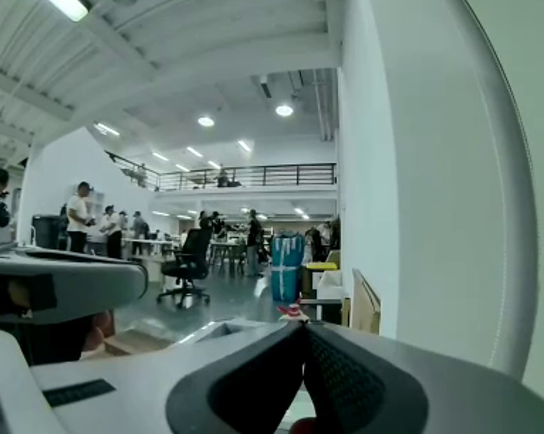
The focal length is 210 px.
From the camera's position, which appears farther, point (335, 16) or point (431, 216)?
point (335, 16)

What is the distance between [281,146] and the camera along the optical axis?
4294mm

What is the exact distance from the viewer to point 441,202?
22.1 cm

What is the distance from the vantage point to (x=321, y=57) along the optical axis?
1619 mm

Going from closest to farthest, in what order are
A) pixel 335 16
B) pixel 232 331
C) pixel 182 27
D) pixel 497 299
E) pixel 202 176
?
pixel 497 299, pixel 232 331, pixel 335 16, pixel 182 27, pixel 202 176

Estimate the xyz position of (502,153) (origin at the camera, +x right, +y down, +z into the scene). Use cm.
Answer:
(32.3, -9.0, 19.2)

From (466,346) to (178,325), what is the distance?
242.6cm

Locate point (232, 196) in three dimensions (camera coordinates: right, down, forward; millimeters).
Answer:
(-820, -418, 4389)

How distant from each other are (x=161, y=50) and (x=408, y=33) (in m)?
2.510

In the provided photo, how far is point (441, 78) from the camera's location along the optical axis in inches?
9.15

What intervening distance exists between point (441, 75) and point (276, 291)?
9.818 ft

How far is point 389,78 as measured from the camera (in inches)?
10.20

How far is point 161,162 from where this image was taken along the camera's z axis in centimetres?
458.8

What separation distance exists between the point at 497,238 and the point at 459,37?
36.9cm

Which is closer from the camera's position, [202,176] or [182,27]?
[182,27]

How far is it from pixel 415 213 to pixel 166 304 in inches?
120.86

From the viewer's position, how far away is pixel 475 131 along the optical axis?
0.210 meters

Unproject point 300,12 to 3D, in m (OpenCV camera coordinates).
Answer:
(0.176, -1.758, 1.383)

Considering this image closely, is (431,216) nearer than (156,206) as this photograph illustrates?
Yes

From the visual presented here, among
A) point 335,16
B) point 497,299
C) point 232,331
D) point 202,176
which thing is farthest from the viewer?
point 202,176

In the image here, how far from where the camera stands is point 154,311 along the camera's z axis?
7.729ft

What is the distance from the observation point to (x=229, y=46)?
1809mm

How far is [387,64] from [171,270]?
287.2 cm
